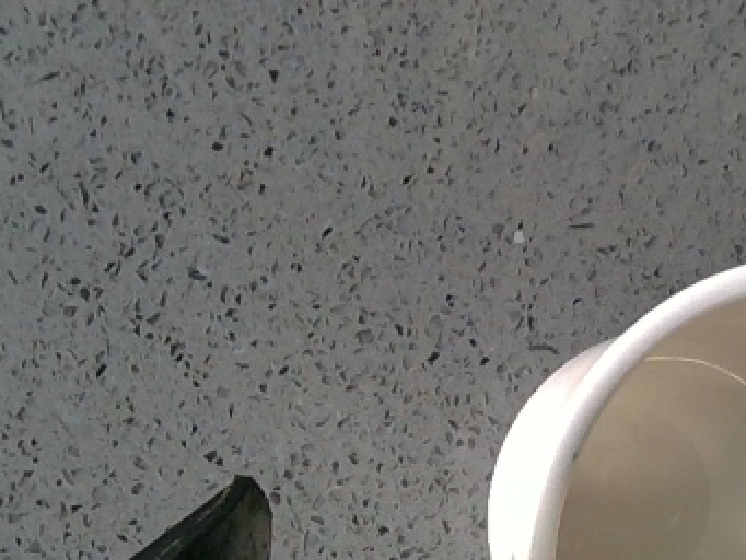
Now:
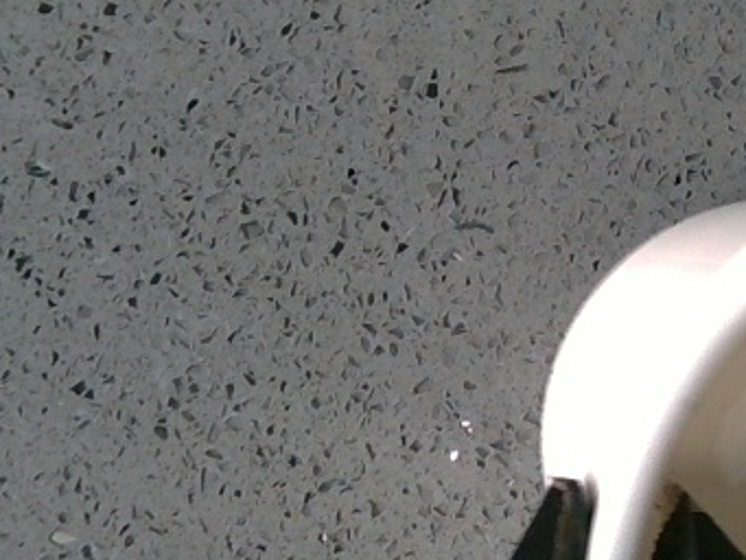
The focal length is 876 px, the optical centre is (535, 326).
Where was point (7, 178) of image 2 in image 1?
[171, 278]
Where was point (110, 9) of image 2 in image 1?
[269, 151]
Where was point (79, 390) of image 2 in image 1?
[211, 457]
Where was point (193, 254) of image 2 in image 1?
[316, 354]
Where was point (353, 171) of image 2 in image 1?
[450, 296]
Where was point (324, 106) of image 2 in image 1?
[432, 242]
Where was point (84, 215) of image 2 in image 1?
[230, 313]
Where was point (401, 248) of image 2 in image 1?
[484, 361]
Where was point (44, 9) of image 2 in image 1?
[217, 147]
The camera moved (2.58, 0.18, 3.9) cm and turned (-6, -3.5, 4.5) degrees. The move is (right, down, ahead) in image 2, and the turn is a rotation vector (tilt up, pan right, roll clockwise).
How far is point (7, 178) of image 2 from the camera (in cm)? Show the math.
Same point in image 1: (171, 278)
Lens distortion: small
Without the rotation = (171, 278) rotated by (6, 3.5, -4.5) degrees = (223, 214)
Disparity in x = 223 - 7 = 216 px
Pixels from centre = 223 - 535 = -312 px
Depth = (focal length * move right - pixels from centre * move ahead) / disparity = (876 * 2.58 - (-312) * 3.9) / 216 = (2260.08 - (-1216.8)) / 216 = 3476.88 / 216 = 16.1 cm
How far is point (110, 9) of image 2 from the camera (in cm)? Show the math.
Same point in image 1: (269, 151)
Lens distortion: small
Without the rotation = (269, 151) rotated by (6, 3.5, -4.5) degrees = (304, 77)
Disparity in x = 304 - 110 = 194 px
Pixels from centre = 304 - 535 = -231 px
Depth = (focal length * move right - pixels from centre * move ahead) / disparity = (876 * 2.58 - (-231) * 3.9) / 194 = (2260.08 - (-900.9)) / 194 = 3160.98 / 194 = 16.3 cm
